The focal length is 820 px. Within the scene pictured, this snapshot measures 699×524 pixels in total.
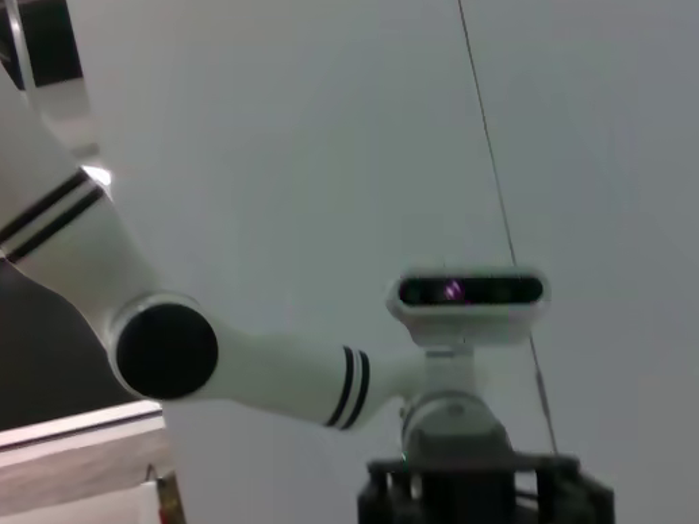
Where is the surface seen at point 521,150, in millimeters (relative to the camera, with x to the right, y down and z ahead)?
(168, -110, 800)

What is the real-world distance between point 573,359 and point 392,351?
0.179 m

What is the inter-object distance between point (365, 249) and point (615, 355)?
268 mm

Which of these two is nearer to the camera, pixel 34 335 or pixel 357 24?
pixel 357 24

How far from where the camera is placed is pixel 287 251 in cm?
81.0

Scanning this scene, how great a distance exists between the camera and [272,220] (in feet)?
2.663

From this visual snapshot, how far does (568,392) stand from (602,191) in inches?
7.90

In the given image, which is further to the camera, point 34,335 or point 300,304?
point 34,335

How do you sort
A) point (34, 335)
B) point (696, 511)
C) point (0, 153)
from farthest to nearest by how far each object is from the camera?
point (34, 335)
point (696, 511)
point (0, 153)

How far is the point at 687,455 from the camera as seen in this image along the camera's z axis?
2.591 feet

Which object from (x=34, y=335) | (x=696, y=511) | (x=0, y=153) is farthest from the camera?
(x=34, y=335)

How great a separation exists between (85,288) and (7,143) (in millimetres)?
89

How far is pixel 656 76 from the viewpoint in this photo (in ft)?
2.603

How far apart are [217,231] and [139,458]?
407.8cm

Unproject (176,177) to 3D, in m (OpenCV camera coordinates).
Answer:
(-0.169, -0.083, 0.817)

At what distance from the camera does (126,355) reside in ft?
1.543

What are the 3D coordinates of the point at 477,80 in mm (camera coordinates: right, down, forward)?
(126, -178, 803)

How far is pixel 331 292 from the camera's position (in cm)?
80.7

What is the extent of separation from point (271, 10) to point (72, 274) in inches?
17.06

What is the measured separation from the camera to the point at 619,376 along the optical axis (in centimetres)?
79.4

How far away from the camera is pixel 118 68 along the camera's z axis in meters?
0.820

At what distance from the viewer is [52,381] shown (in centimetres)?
496.7
